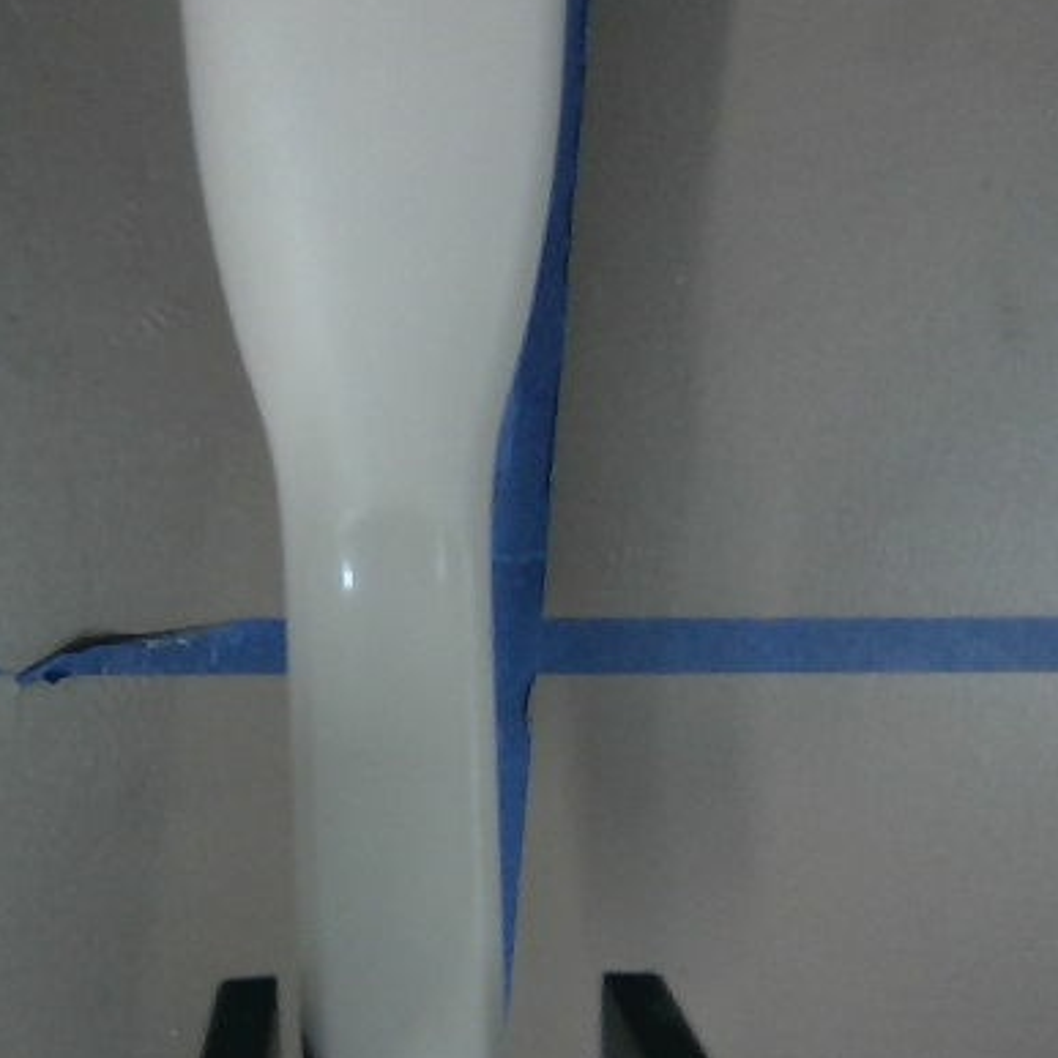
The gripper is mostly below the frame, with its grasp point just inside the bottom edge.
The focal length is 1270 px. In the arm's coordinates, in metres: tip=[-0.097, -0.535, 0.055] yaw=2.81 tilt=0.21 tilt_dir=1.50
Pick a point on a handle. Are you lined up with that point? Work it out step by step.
Handle: pixel (389, 646)
Going straight down, the gripper lands at: (439, 1051)
Offset right in the image ≈ -0.006 m
Offset up in the image ≈ 0.058 m
Image right, in the arm's axes = (cos(yaw), sin(yaw)) = (cos(2.81), sin(2.81)) = (-0.946, 0.326)
Image up, in the arm's axes = (-sin(yaw), cos(yaw)) = (-0.326, -0.946)
Move = offset right × image right + offset up × image up = -0.006 × (-0.946, 0.326) + 0.058 × (-0.326, -0.946) = (-0.013, -0.057) m
New position = tip + move = (-0.097, -0.535) + (-0.013, -0.057) = (-0.110, -0.592) m
Length of the move = √((-0.013)² + (-0.057)²) = 0.058 m
Lined up (within 0.02 m)? 0.058 ≥ 0.02, so no
